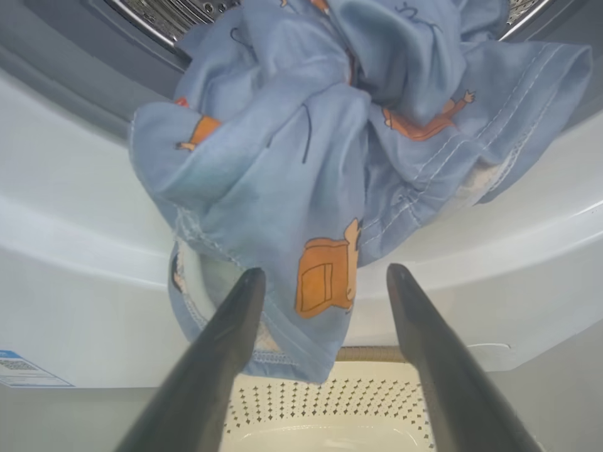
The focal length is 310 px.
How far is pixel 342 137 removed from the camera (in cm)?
9.7

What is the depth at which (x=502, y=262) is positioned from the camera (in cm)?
18.7

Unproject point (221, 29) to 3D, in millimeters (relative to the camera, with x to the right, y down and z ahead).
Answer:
(-34, -83, 136)

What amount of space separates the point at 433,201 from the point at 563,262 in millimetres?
134

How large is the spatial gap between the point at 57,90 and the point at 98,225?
0.07 meters

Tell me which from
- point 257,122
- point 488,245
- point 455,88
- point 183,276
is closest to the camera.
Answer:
point 257,122

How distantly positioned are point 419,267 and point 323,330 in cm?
9.6

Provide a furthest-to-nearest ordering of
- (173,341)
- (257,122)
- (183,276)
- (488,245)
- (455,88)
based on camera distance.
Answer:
(173,341) > (488,245) > (183,276) > (455,88) > (257,122)

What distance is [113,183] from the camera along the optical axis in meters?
0.16

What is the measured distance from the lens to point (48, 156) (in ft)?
0.48

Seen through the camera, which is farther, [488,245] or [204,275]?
[488,245]

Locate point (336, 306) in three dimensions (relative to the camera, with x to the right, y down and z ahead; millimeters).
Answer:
(15, 35, 131)

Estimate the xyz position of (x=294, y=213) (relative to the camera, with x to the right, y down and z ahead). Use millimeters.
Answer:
(-2, -4, 96)

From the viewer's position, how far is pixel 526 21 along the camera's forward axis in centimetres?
16.7

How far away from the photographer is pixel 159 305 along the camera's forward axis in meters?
0.21

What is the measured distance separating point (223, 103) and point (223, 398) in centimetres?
9.8

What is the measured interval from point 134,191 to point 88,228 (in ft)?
0.12

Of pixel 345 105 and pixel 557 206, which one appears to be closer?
pixel 345 105

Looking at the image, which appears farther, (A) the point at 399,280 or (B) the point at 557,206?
(B) the point at 557,206

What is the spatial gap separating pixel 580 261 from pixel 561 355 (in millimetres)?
363

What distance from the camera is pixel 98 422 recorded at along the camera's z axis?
349mm

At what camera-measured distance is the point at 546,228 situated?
0.17m

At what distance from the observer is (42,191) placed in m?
0.16
